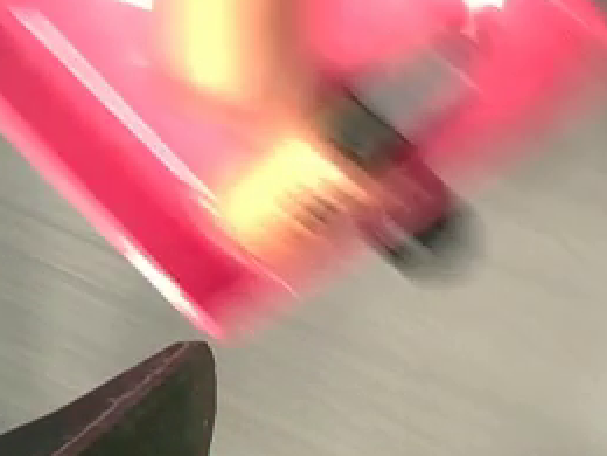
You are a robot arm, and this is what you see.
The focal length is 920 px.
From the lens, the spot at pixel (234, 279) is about 12.2 inches away.
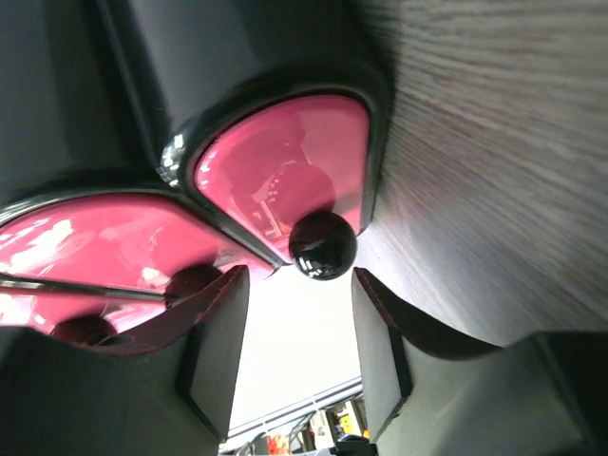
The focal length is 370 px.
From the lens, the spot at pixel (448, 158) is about 3.2 inches away.
